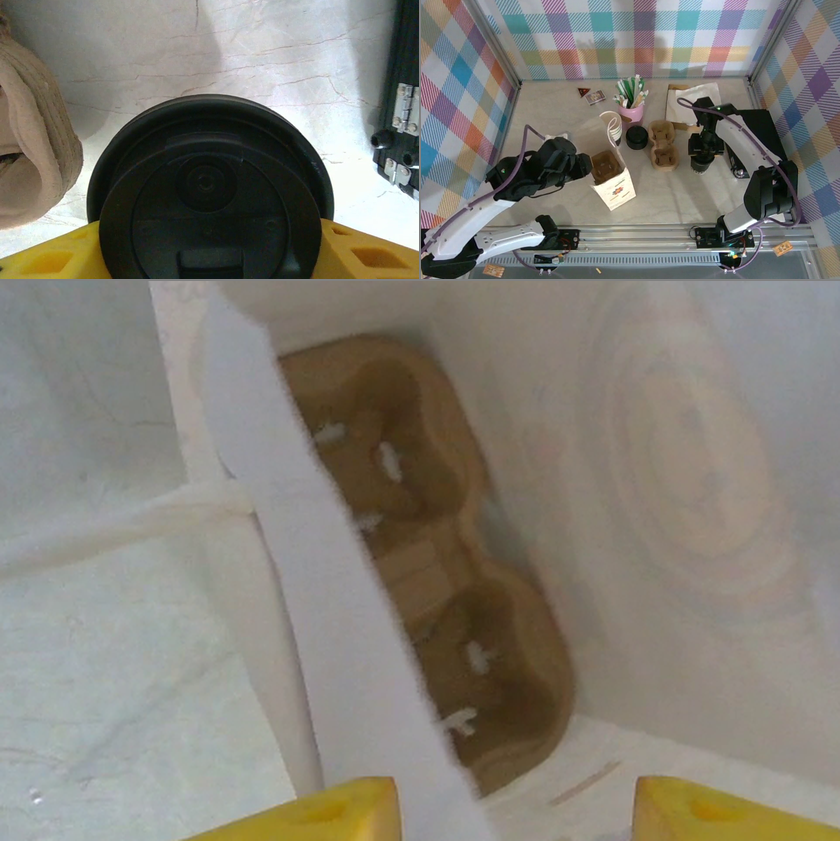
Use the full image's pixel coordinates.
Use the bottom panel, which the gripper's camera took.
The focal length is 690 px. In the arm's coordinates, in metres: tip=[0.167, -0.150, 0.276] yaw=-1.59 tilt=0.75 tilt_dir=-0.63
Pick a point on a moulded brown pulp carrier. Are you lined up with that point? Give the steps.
Moulded brown pulp carrier: at (434, 570)
Spot straight below the gripper: (250, 700)
Offset right in the picture: about 0.075 m
Offset up in the picture: about 0.060 m
Picture right, in the arm's axes = (cos(yaw), sin(yaw)) = (cos(-1.59), sin(-1.59)) = (-0.019, -1.000)
Picture up, in the arm's axes = (-sin(yaw), cos(yaw)) = (1.000, -0.019)
Move = offset right * picture right + offset up * picture up = 0.075 * (-0.019, -1.000) + 0.060 * (1.000, -0.019) = (0.059, -0.076) m
New position = tip + move = (0.167, -0.150) + (0.059, -0.076) = (0.226, -0.226) m
Distance to move = sqrt(0.059^2 + (-0.076)^2) = 0.096 m
Lined up (within 0.02 m)? 0.096 >= 0.02, so no
